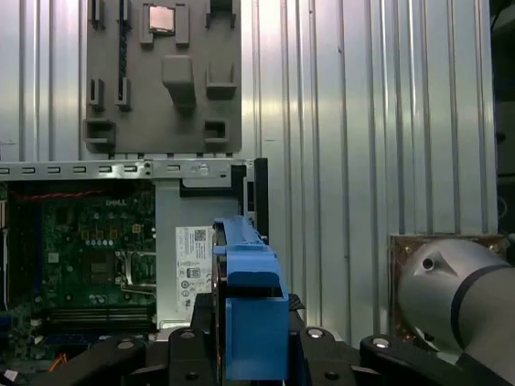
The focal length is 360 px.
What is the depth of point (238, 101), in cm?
49.4
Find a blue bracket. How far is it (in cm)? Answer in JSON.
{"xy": [256, 321], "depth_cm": 11.8}
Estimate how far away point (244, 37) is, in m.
0.503
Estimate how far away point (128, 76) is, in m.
0.488
